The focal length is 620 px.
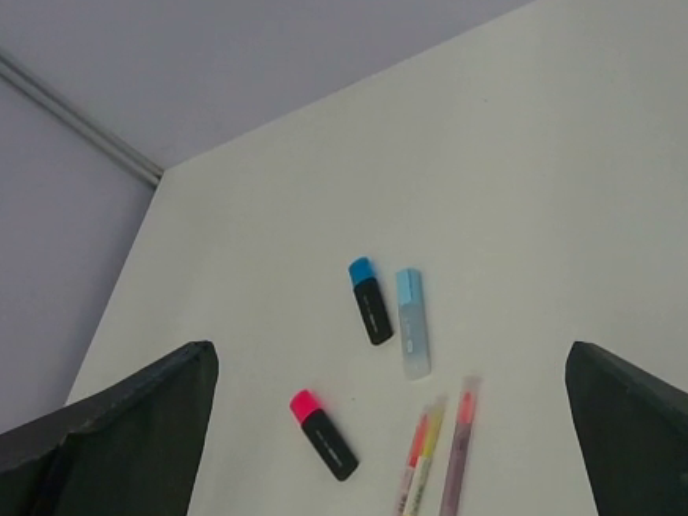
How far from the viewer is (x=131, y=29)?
903mm

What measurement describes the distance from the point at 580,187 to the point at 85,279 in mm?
812

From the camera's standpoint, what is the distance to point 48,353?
96.8cm

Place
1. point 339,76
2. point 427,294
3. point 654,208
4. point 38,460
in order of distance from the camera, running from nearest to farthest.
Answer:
point 38,460 → point 654,208 → point 427,294 → point 339,76

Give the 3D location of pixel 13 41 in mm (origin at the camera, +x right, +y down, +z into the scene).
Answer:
(-492, -323, 969)

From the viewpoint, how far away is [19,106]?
3.338ft

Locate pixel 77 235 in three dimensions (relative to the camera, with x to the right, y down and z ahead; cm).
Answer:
(-43.3, -3.6, 104.7)

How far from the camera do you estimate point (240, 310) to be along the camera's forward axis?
0.773 meters

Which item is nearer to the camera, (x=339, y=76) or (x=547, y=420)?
(x=547, y=420)

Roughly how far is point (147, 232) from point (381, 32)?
0.516m

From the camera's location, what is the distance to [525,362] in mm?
486

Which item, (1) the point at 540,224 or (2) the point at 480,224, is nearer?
(1) the point at 540,224

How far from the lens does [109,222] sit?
43.27 inches

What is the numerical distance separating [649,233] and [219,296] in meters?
0.536

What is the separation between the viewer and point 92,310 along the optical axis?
1.037 meters

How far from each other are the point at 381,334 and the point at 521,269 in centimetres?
14.7

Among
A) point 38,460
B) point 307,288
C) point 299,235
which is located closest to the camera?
point 38,460

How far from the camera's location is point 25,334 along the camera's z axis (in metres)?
0.947

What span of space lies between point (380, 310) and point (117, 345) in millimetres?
485

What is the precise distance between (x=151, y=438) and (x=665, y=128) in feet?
1.756

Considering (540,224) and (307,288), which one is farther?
(307,288)

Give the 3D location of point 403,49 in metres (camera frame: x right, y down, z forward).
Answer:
(0.082, -0.281, 0.835)

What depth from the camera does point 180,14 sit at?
86.7 cm
